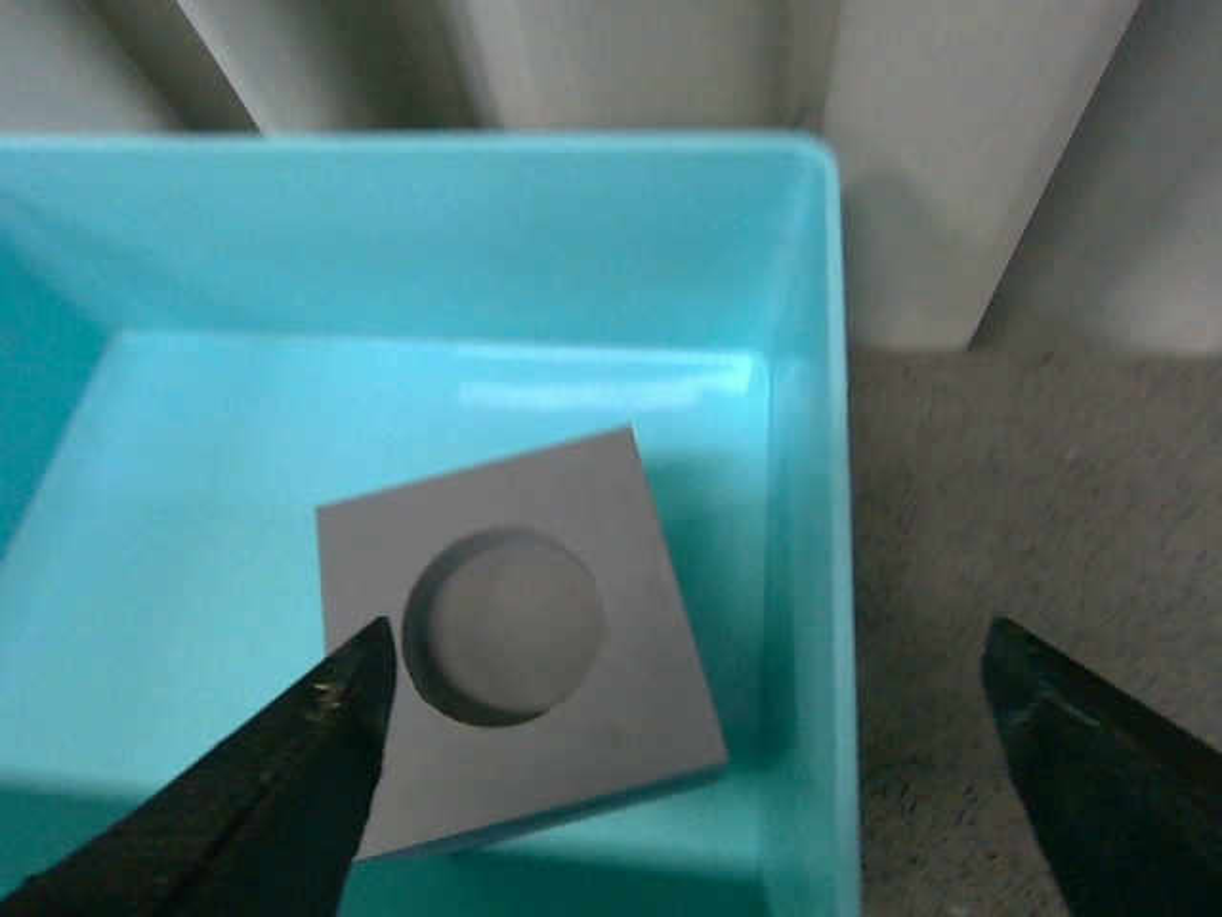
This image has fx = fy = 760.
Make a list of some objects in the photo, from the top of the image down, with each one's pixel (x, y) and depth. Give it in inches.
turquoise plastic bin: [207, 346]; 13.4 in
gray square block: [552, 669]; 7.4 in

